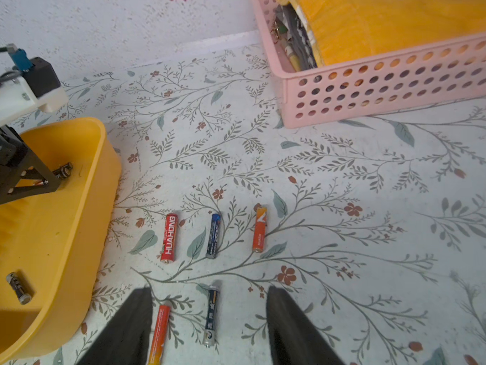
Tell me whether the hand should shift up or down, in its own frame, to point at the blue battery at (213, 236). Down.
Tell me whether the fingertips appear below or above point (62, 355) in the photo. Above.
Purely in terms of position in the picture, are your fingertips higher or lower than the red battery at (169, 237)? Lower.
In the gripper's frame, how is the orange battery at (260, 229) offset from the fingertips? Right: 5.0 cm, down: 6.9 cm, forward: 12.3 cm.
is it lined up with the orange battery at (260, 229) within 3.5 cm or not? No.
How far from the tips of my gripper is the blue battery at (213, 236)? Roughly 14.9 cm.
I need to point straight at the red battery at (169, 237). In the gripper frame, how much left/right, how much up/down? Left: 4.2 cm, down: 8.4 cm.
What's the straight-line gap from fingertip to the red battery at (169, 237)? Roughly 16.0 cm.
